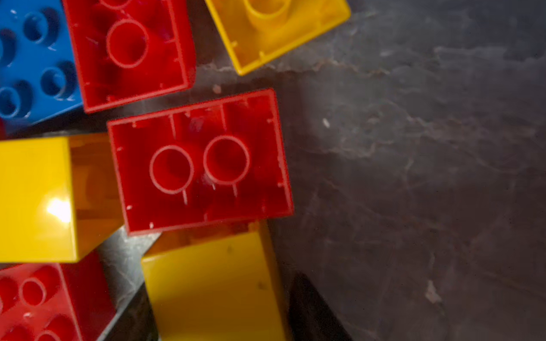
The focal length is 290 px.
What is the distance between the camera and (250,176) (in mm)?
85

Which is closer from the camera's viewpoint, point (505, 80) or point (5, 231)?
point (5, 231)

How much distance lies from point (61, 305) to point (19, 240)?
0.03 metres

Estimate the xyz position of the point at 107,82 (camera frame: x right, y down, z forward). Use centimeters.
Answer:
(-5.2, -2.6, 8.0)

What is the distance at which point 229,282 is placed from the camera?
75 millimetres

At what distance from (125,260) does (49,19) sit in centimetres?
8.2

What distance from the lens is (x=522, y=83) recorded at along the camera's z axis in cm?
10.1

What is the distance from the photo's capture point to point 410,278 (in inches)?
4.36

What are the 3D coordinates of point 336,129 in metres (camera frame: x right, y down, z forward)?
(0.020, -0.013, 0.102)

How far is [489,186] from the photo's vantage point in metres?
0.11

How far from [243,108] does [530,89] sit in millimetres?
89

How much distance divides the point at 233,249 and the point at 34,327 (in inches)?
3.02

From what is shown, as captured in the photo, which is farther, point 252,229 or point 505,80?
point 505,80

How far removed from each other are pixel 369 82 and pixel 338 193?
3.6 centimetres

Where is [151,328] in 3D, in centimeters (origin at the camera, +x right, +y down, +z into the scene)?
(-3.5, 4.1, 8.2)

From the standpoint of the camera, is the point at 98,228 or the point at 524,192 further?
the point at 524,192

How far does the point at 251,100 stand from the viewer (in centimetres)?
7.9

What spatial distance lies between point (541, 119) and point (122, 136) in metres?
0.13

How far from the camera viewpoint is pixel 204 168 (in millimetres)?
85

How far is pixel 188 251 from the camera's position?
2.88 inches

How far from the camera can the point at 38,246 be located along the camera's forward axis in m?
0.07
